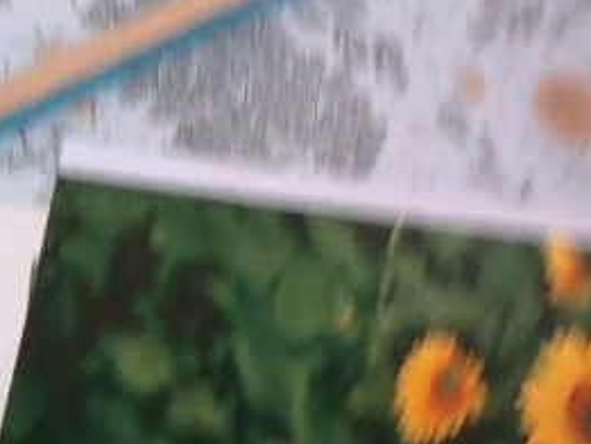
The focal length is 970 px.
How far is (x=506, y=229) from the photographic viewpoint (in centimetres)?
45.8

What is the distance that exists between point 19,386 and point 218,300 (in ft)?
0.269

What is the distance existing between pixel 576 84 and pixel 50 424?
0.954ft

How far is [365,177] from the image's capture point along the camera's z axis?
0.462 meters

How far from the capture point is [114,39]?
47.5 centimetres

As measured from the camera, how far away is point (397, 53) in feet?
1.597

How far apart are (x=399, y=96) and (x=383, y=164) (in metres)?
0.038

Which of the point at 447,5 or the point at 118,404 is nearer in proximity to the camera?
the point at 118,404

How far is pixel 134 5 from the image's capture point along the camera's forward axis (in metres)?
0.483

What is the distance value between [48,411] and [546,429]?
20.6 centimetres

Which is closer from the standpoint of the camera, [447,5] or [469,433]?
[469,433]

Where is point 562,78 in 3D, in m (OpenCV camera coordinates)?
(0.139, -0.075, 0.490)

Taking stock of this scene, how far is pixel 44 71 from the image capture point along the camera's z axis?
466 mm

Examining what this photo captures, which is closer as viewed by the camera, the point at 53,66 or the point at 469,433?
the point at 469,433

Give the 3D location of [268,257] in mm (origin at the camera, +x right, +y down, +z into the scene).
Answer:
(-10, 15, 444)

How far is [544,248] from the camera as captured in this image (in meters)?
0.456

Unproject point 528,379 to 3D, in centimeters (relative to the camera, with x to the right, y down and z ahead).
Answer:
(10.6, 7.2, 43.3)

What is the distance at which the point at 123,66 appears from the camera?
0.470 m

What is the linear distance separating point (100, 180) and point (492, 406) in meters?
0.197

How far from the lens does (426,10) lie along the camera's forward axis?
0.497m

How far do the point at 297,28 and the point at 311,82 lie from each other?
0.030 meters
